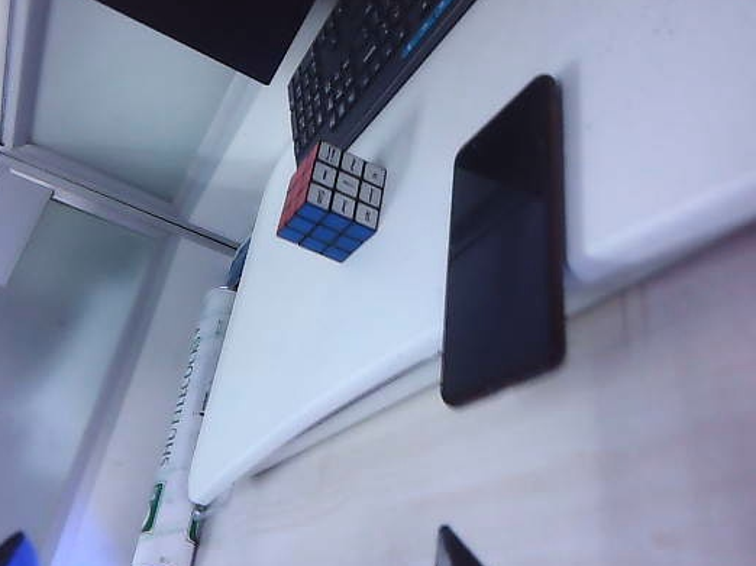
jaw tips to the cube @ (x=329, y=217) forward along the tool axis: 35.9 cm.
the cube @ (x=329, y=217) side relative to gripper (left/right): Right.
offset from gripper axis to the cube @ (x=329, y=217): Right: 2.2 cm, down: 12.3 cm.
